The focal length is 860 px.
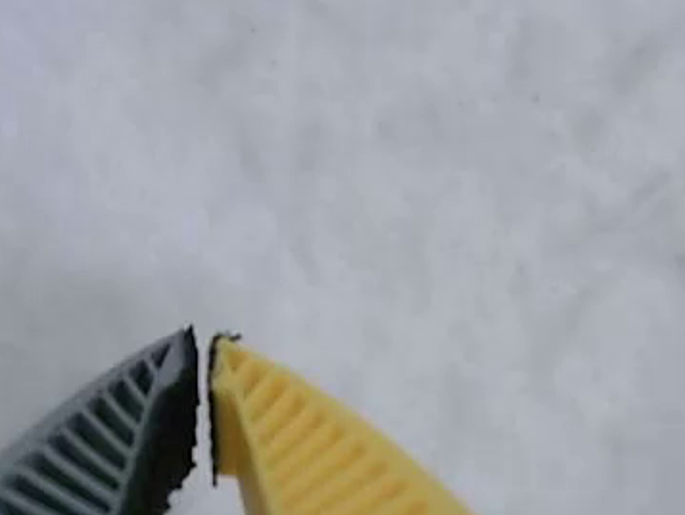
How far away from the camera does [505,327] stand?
152 millimetres

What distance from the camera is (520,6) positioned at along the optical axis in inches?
6.31

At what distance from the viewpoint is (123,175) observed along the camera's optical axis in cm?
14.6

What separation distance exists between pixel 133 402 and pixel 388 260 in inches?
2.18

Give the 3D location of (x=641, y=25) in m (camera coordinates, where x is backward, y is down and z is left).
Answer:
(-0.163, -0.042, -0.054)

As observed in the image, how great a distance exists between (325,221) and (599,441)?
5.9 centimetres

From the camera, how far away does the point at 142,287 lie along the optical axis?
0.14 metres

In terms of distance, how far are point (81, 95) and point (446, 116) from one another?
6.5cm

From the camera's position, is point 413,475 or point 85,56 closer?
point 413,475

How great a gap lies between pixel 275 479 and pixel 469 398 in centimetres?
5.4

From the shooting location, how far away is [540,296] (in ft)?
0.51

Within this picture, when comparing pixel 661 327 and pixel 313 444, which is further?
pixel 661 327

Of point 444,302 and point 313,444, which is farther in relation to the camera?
point 444,302

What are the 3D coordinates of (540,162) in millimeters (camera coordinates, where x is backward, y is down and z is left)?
(-158, -17, -35)

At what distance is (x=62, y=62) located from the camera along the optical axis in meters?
0.15

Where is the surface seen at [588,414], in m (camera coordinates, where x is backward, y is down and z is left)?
(-0.153, 0.026, -0.041)

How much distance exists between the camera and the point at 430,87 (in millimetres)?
156

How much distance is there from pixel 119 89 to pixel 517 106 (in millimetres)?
71

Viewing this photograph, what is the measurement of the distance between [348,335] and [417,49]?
0.174 ft

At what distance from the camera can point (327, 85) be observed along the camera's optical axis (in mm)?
154

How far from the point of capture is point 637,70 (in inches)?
6.34
